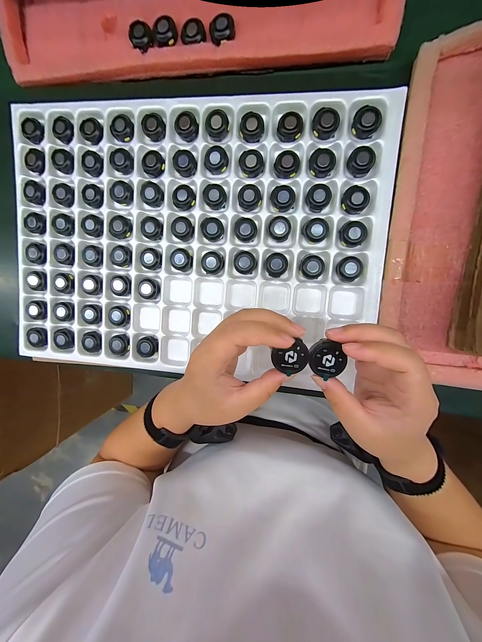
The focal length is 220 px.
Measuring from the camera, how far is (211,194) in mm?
289

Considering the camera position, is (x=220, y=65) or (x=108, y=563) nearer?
(x=108, y=563)

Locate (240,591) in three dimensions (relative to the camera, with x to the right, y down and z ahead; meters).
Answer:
(0.000, 0.188, 0.157)

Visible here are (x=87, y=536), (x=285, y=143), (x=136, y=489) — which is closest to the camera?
(x=87, y=536)

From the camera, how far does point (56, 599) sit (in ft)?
0.460

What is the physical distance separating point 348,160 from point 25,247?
45.7cm

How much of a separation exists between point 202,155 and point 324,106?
15.5 cm

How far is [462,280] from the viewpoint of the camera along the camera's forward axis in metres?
0.257

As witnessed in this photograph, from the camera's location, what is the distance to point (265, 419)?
0.344 metres

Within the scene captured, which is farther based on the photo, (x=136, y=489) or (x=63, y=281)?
(x=63, y=281)

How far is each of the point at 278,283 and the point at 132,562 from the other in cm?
28.3

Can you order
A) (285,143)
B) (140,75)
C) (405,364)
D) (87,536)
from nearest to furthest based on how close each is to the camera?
(405,364) → (87,536) → (285,143) → (140,75)

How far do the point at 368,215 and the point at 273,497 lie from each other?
32.2cm

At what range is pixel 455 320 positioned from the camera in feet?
0.852

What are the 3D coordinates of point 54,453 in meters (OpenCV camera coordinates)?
(-1.087, 0.770, 1.322)

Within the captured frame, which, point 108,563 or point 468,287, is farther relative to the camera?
point 468,287

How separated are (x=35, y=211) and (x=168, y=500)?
1.368ft

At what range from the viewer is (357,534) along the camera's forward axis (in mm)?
190

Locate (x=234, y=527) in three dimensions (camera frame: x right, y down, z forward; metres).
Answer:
(-0.005, 0.173, 0.190)

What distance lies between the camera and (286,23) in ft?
0.901

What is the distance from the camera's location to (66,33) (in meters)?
0.309

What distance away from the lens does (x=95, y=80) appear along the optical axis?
0.309 m

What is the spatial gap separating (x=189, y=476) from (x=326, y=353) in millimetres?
175
